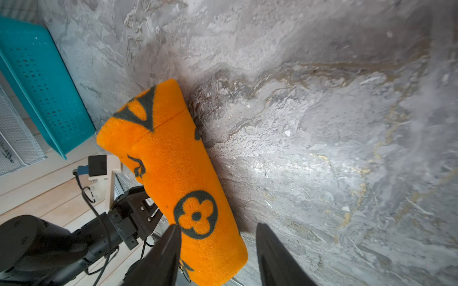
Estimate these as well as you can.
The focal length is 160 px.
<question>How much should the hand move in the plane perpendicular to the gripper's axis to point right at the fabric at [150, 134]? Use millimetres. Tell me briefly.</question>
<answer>75 millimetres left and 20 millimetres up in the gripper frame.</answer>
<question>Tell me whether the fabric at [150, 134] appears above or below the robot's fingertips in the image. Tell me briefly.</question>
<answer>In the image, the fabric at [150, 134] is above the robot's fingertips.</answer>
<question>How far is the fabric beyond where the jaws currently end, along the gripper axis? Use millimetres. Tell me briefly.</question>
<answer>I'd say 88 millimetres.</answer>
